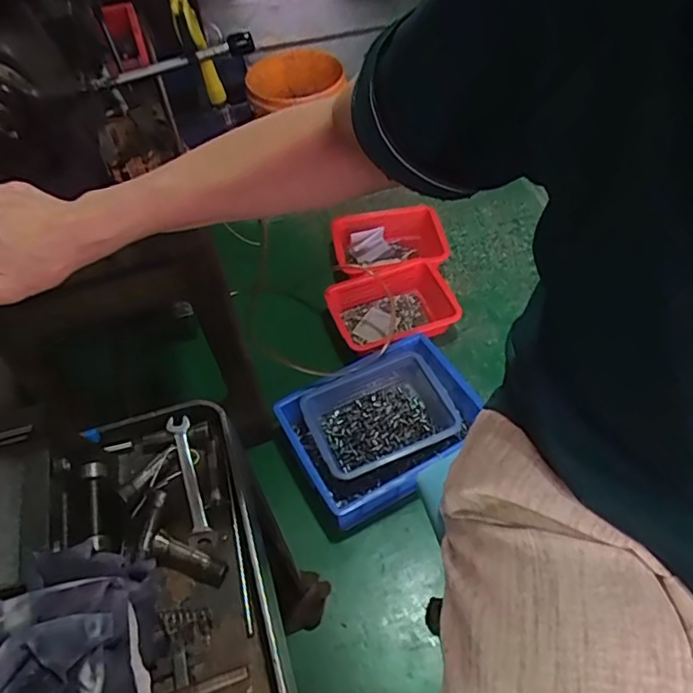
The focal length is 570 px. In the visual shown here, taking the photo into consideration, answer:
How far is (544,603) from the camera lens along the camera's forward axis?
320mm

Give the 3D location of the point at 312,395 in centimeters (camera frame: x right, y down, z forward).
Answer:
(-7.9, 11.3, 132.0)

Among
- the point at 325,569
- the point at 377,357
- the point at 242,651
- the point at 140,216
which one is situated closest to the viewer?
the point at 140,216

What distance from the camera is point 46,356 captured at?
1.38 meters

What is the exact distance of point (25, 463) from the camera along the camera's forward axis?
46.0cm

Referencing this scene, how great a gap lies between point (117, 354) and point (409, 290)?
80.1 cm

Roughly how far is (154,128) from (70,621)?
68.2 cm

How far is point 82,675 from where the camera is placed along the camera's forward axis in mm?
282

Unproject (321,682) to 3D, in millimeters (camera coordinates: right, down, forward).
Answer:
(-46, 615, 1050)

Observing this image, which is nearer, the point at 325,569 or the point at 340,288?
the point at 325,569

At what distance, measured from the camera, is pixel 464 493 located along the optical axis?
1.278ft

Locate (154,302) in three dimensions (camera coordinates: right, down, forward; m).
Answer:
(-0.312, -0.072, 0.933)

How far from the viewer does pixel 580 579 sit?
32.7 cm

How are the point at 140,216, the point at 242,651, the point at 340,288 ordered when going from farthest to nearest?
the point at 340,288
the point at 242,651
the point at 140,216

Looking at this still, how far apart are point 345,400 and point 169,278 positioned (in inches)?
23.27

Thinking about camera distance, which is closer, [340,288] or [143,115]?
[143,115]

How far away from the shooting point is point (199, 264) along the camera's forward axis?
91.1 cm

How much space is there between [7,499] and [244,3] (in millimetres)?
2414

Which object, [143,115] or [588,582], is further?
[143,115]

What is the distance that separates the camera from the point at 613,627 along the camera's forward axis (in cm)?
30.8

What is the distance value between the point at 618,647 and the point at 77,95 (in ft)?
2.40

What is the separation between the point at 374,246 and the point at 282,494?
780 millimetres

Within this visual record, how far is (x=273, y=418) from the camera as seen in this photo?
137.7 cm
